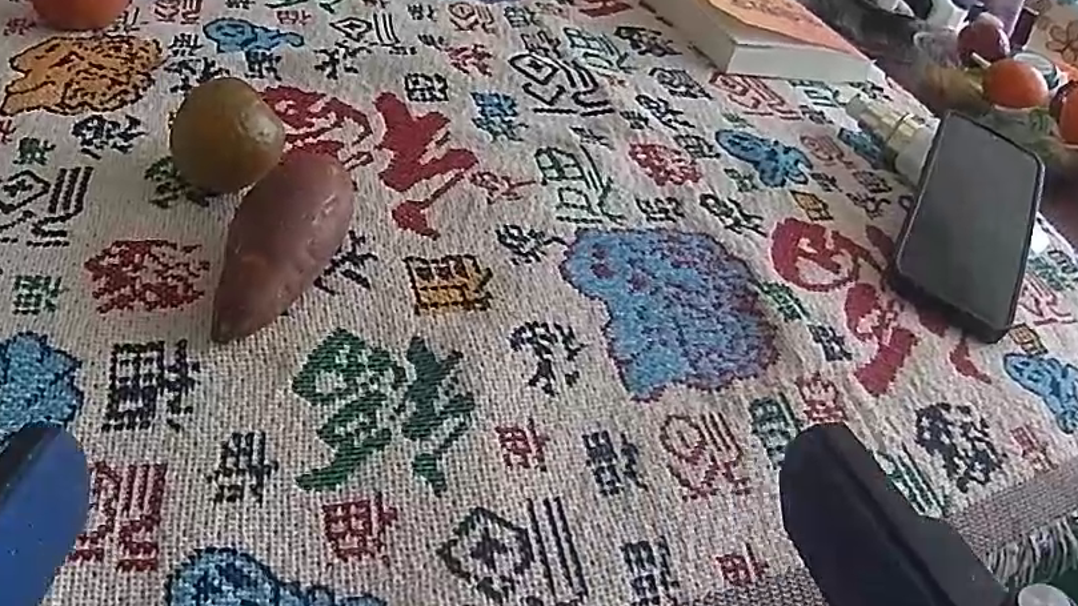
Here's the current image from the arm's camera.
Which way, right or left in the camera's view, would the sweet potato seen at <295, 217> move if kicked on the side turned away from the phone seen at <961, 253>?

Right.

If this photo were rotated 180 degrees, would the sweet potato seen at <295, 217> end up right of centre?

Yes.

